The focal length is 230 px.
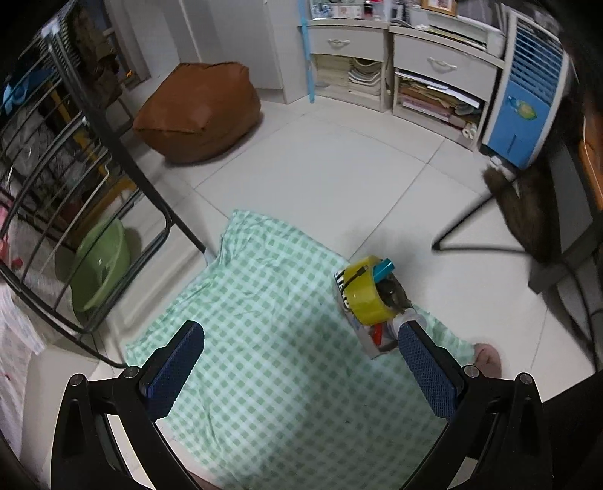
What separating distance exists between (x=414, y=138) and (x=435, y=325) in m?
0.821

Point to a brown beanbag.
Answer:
(200, 109)

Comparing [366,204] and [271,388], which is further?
[366,204]

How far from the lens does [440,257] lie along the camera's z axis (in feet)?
1.883

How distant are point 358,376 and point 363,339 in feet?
0.310

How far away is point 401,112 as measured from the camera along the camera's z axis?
854 mm

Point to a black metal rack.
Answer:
(94, 158)

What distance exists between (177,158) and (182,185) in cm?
14.1

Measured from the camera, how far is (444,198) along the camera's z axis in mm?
676

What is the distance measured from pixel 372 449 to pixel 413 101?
46.91 inches

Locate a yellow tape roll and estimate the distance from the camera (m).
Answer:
(364, 298), 0.380 m

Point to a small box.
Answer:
(369, 342)

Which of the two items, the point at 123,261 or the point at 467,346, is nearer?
the point at 467,346

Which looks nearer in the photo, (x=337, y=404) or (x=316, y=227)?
(x=337, y=404)

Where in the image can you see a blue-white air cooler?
(528, 94)

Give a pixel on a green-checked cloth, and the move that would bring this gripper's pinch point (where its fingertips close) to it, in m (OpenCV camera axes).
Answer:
(271,339), offset (-0.071, 0.165, 0.391)

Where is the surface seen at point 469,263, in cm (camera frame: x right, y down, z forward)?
(48.6, 2.6, 54.9)

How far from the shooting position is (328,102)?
44.33 inches

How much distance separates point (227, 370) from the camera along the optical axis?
491 millimetres

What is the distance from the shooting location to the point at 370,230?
0.646 meters

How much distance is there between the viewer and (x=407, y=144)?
843mm

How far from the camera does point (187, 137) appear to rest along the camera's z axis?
0.691 metres

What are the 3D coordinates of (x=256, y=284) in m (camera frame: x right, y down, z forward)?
(-0.120, 0.078, 0.597)
